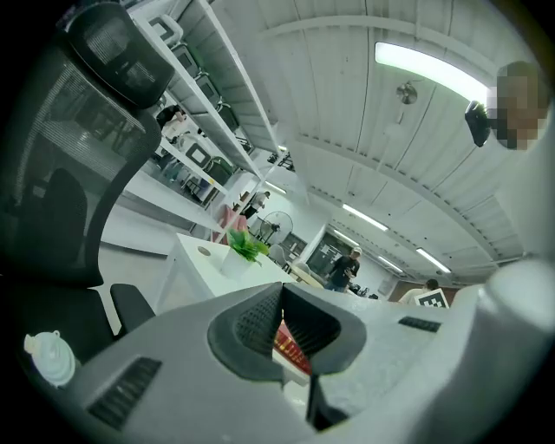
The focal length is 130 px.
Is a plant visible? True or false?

true

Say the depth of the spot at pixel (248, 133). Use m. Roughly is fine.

roughly 1.6 meters

